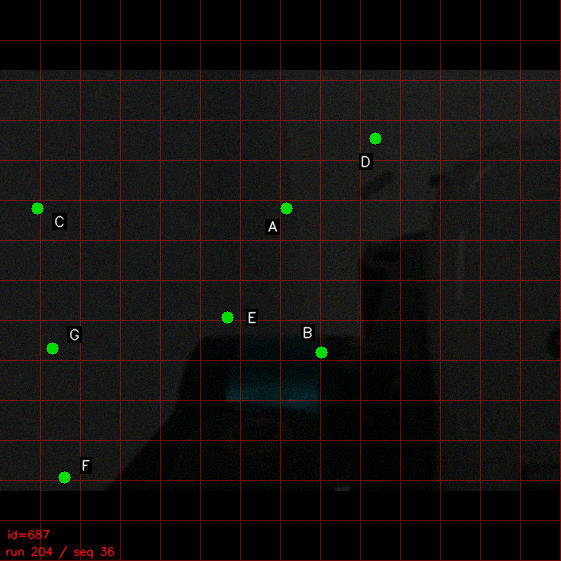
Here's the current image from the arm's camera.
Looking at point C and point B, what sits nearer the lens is point B.
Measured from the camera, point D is 17.0 centimetres away.
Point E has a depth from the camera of 20.0 centimetres.
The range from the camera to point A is 20.2 centimetres.
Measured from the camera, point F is 20.0 centimetres away.
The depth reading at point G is 20.7 centimetres.
